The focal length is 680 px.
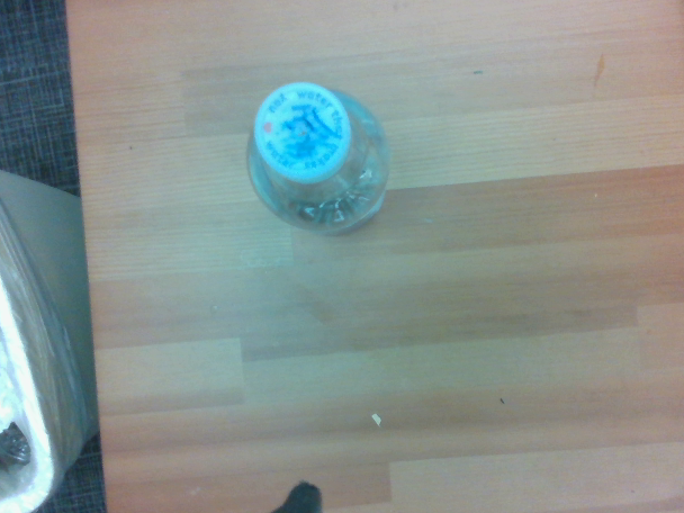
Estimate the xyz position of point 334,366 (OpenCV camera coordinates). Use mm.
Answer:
(-5, 68, 423)

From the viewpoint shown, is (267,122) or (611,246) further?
(611,246)

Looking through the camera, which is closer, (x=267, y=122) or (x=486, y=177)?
(x=267, y=122)

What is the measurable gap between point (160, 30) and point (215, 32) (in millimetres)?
34

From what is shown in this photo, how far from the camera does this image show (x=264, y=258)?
1.391ft

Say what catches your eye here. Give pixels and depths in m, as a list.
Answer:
- white trash bin [33, 323]: 0.557 m

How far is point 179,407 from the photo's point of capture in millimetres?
424

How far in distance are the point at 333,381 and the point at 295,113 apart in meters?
0.22

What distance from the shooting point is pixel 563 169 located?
1.379 ft

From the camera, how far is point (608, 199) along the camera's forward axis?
0.42 m

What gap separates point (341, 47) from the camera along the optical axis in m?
0.42

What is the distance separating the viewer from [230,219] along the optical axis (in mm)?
424

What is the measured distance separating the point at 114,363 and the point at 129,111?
6.15 inches

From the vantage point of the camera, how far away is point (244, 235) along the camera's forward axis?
0.42 metres

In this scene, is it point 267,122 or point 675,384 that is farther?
point 675,384

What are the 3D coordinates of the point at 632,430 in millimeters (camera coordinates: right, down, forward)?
(177, 106, 419)

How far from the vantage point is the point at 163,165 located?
425mm

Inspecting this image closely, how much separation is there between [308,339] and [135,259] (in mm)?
118
